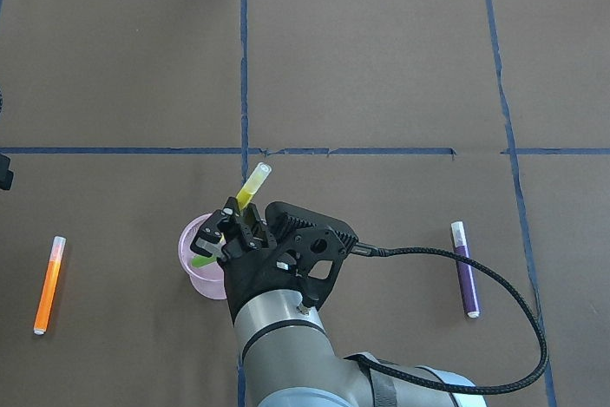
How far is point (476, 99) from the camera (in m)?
0.934
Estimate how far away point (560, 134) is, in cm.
91.1
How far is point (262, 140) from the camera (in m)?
0.904
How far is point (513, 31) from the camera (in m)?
0.977
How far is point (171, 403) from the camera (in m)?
0.769
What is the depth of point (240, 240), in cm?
60.9
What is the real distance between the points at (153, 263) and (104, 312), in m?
0.092
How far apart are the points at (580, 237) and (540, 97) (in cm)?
22.9
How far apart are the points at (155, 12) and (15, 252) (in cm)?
44.4
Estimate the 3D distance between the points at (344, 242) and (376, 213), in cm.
35.6
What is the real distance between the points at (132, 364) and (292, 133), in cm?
40.3
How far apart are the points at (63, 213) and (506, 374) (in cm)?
63.7
